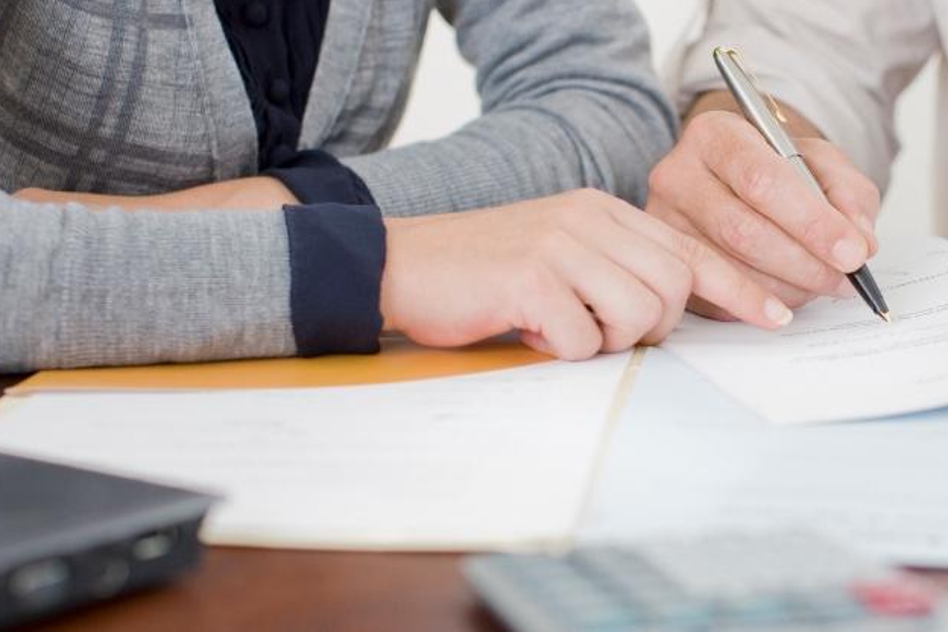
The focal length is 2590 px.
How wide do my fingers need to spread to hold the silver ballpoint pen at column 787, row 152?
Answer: Approximately 9 millimetres.
